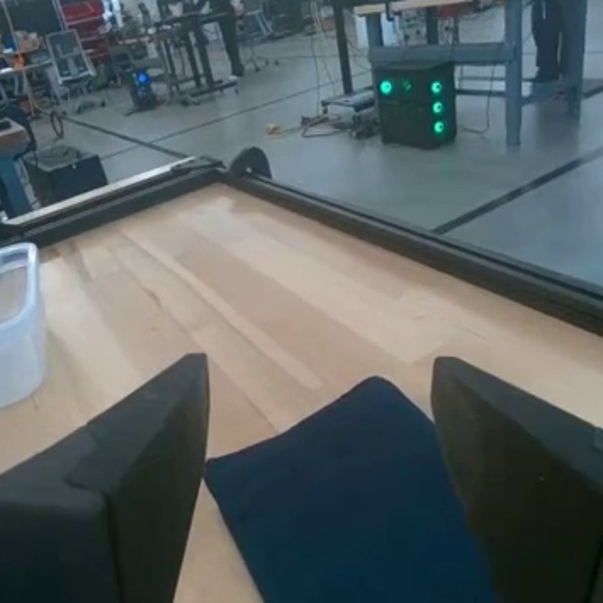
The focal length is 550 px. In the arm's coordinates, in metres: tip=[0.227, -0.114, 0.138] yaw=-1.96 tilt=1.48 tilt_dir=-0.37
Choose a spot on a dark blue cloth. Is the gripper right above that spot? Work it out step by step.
Dark blue cloth: at (338, 503)
Where the gripper would land: below the picture
Error right in the picture ≈ -0.010 m
Error up in the picture ≈ 0.087 m
Picture right, in the arm's axes = (cos(yaw), sin(yaw)) = (cos(-1.96), sin(-1.96)) = (-0.379, -0.925)
Picture up, in the arm's axes = (-sin(yaw), cos(yaw)) = (0.925, -0.379)
Move = error right × picture right + error up × picture up = -0.010 × (-0.379, -0.925) + 0.087 × (0.925, -0.379) = (0.084, -0.024) m
New position = tip + move = (0.227, -0.114) + (0.084, -0.024) = (0.311, -0.138) m
Length of the move = √(0.084² + (-0.024)²) = 0.087 m
Lined up (within 0.02 m)? 0.087 ≥ 0.02, so no
